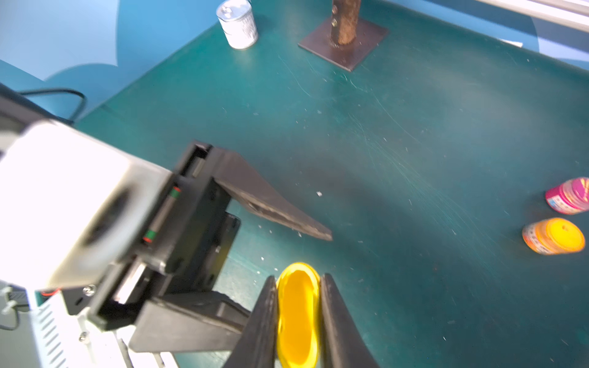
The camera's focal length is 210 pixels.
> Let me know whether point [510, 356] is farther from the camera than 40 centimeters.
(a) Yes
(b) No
b
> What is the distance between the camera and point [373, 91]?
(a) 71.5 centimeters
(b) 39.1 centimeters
b
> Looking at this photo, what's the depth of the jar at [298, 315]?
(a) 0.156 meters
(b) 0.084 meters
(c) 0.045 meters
b
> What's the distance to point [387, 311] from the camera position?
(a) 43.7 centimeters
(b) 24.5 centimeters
b
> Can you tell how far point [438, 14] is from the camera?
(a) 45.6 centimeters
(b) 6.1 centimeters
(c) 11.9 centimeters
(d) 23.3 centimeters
a
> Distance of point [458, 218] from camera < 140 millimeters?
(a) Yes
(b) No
b
